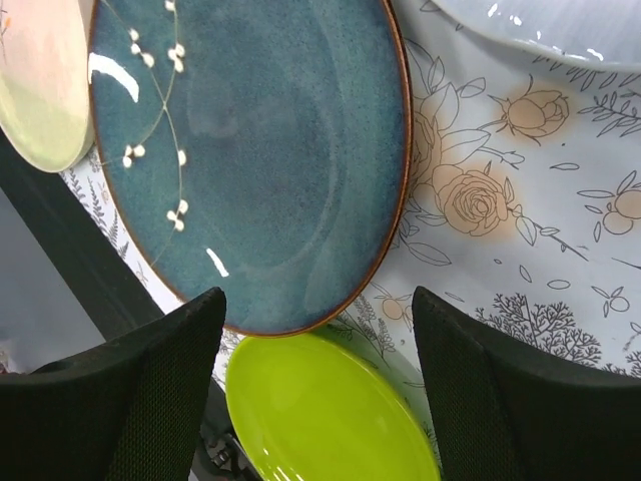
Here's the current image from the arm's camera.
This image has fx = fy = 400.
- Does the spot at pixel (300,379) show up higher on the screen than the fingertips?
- No.
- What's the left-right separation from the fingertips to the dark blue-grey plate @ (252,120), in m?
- Left 0.034 m.
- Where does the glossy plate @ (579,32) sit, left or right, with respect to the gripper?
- Right.
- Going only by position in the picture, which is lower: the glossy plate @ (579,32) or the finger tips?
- The finger tips.
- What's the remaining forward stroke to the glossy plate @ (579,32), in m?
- 0.023 m.
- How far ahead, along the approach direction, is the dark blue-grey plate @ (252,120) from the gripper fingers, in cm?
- 9.8 cm.
